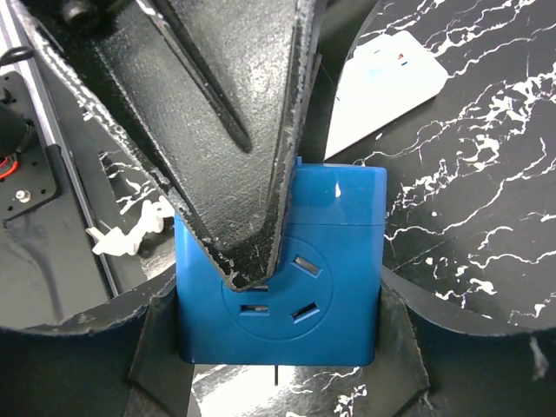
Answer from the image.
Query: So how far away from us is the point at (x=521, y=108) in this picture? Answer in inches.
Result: approximately 14.6 inches
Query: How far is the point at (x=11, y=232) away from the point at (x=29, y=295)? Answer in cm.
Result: approximately 7.8 centimeters
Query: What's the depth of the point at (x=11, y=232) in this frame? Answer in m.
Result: approximately 0.375 meters
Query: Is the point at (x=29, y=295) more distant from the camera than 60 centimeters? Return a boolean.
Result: false
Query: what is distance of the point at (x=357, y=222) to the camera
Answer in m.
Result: approximately 0.092 meters
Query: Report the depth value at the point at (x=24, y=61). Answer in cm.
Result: approximately 45.1 centimeters
